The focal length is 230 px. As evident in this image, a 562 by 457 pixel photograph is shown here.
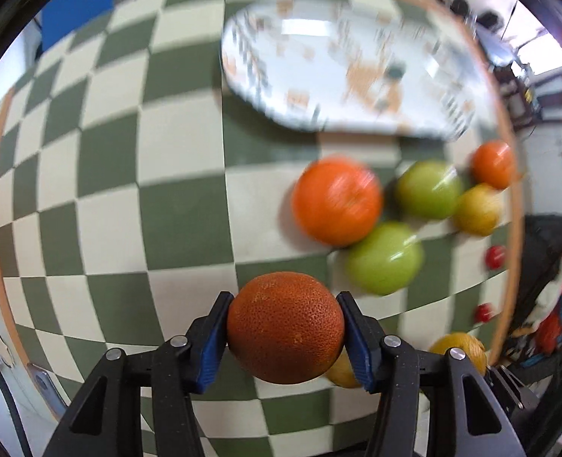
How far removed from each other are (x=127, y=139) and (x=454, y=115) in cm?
34.9

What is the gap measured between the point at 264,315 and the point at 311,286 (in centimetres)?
2.3

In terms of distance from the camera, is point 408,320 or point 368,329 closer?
point 368,329

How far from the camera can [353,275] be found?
0.168 metres

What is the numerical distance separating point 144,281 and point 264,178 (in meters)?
0.142

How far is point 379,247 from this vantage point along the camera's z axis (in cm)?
15.6

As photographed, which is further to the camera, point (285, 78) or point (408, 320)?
point (408, 320)

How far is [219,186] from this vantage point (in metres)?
0.185

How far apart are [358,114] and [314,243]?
122mm

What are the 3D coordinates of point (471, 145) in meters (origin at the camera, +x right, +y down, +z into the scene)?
(0.247, -0.110, 0.213)

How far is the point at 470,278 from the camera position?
8.70 inches

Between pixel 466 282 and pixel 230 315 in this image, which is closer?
pixel 230 315

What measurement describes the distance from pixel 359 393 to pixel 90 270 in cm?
32.6

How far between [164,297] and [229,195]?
10.8 centimetres

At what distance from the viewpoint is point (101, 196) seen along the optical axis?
17.2 cm

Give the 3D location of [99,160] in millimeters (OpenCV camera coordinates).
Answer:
(-179, -68, 170)

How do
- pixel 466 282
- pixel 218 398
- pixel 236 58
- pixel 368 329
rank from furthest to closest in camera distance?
pixel 466 282 → pixel 218 398 → pixel 236 58 → pixel 368 329

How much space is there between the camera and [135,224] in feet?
0.584

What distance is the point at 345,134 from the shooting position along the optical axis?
194 mm

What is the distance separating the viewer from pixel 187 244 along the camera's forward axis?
184 mm

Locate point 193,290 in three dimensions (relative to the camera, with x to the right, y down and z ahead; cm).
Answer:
(-7.6, 5.4, 18.7)

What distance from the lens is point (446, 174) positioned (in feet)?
0.510

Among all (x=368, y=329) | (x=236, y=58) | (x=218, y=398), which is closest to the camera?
(x=368, y=329)
